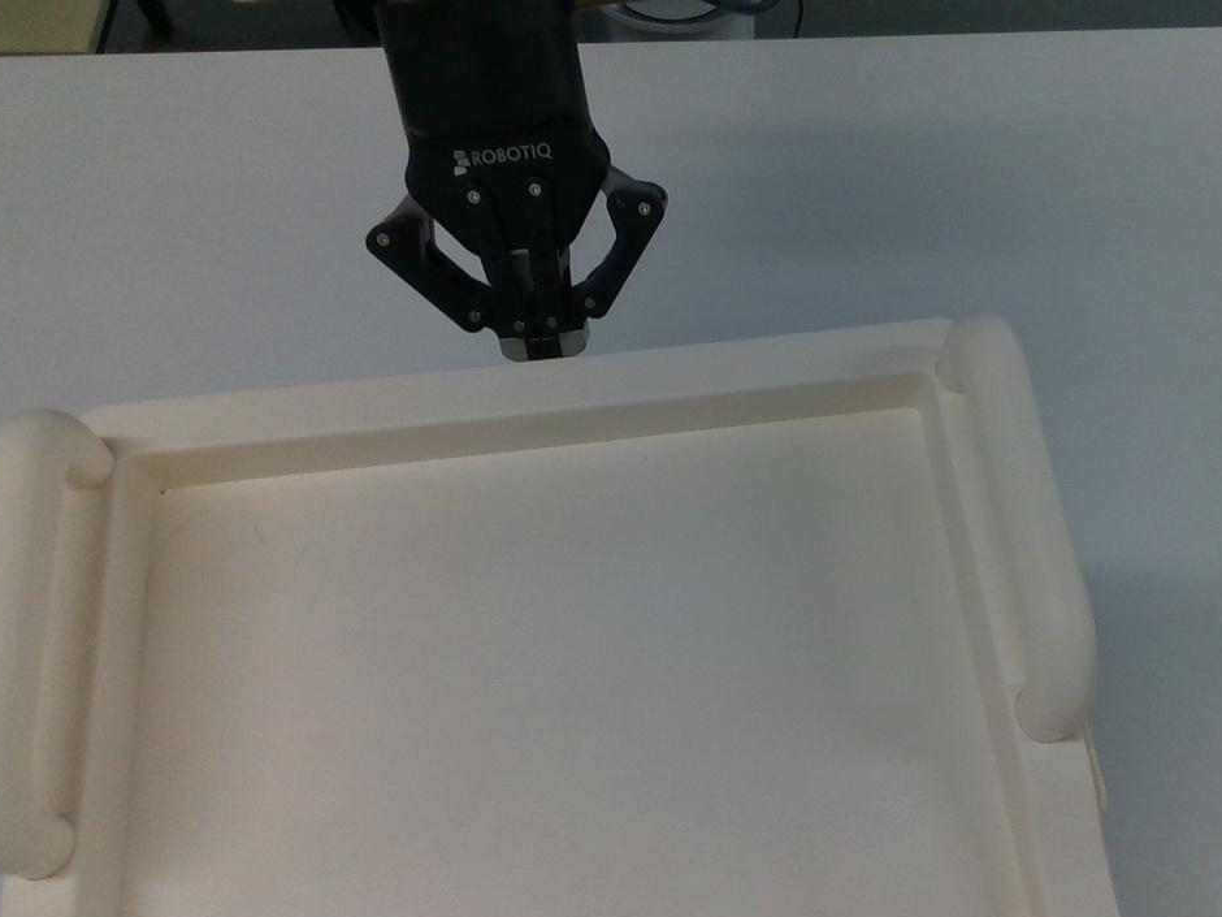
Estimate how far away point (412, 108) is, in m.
0.45
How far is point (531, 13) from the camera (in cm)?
43.3
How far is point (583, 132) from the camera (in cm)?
46.8
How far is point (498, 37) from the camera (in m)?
0.43
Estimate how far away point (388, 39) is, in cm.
43.8
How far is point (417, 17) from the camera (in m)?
0.42
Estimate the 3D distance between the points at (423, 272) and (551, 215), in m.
0.06
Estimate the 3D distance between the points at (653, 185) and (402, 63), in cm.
10.9
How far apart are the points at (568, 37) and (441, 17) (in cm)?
5.1
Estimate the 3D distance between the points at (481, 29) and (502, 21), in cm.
0.8
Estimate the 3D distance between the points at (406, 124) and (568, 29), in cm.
7.4
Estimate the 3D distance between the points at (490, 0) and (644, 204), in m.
0.11
